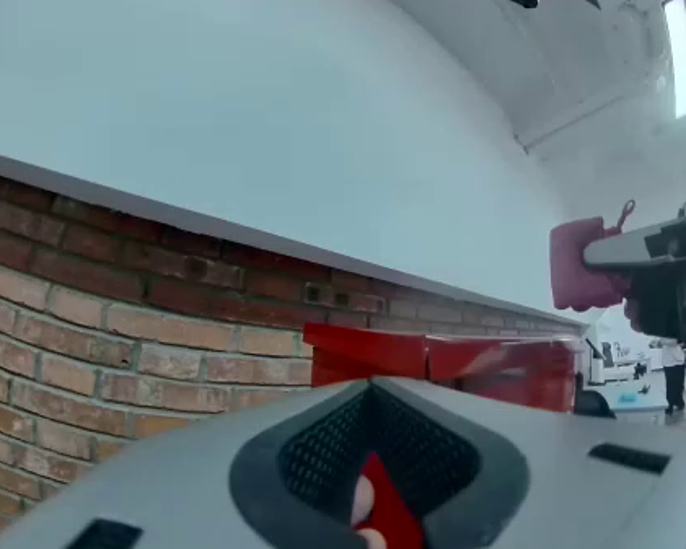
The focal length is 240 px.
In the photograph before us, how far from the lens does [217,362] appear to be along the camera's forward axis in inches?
16.69

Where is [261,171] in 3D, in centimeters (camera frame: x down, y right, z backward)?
(-16.5, -13.6, -37.5)

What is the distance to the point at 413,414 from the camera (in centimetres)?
8.3

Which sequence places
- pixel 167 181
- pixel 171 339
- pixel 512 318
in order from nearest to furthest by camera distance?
pixel 167 181, pixel 171 339, pixel 512 318

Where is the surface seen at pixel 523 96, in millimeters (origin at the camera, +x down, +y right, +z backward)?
(-1329, 1335, -1275)

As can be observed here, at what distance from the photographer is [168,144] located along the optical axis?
30.1 cm

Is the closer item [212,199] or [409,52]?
[212,199]

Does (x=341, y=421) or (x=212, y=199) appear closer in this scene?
(x=341, y=421)

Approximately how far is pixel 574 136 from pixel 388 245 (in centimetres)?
235.6

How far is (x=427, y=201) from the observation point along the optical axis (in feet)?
1.930

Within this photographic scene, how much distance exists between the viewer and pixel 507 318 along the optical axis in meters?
1.021

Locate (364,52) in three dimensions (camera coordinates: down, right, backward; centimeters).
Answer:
(-67.4, 4.9, -58.0)

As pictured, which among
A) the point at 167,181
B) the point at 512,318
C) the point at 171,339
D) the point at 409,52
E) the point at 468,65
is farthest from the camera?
the point at 468,65

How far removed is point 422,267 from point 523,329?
40.10 inches

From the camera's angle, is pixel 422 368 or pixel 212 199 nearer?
pixel 422 368

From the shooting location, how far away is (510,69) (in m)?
1.122

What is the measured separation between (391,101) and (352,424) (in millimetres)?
756

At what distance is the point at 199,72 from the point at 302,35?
304mm

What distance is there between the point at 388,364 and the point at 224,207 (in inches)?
12.69

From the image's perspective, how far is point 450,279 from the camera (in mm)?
584

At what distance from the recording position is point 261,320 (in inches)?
19.00

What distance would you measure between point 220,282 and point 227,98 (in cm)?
33.4

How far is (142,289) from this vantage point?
37.7 centimetres
